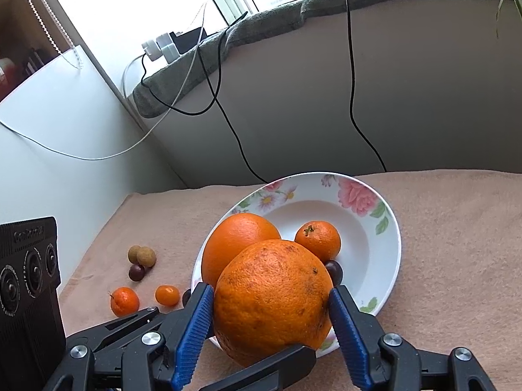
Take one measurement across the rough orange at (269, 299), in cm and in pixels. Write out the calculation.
Actual size ≈ 5.8 cm
Endpoints: (213, 313), (332, 284)
Apparent size = √((332 − 213)² + (313 − 284)²) = 122 px
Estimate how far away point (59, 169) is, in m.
0.379
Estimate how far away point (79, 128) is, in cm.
40.7
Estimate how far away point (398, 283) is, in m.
0.170
